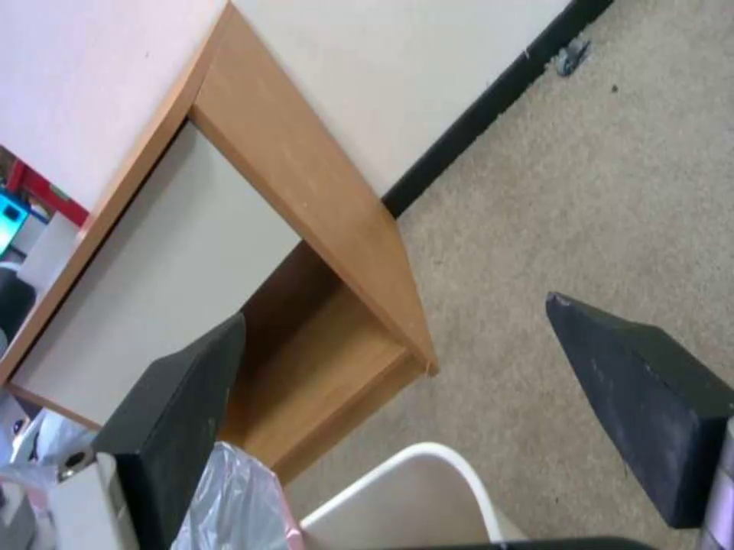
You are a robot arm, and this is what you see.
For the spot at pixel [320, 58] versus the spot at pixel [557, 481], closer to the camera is the spot at pixel [557, 481].
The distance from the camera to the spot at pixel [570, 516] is 41.1 cm.
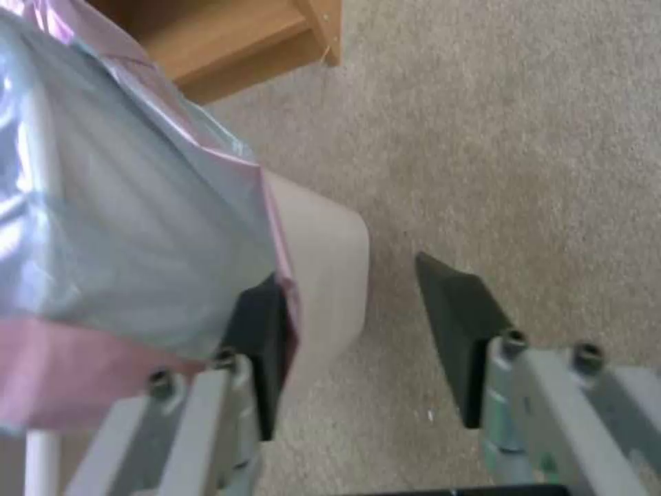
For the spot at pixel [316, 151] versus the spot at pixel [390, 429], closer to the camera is the spot at pixel [390, 429].
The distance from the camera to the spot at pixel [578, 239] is 32.5 cm.
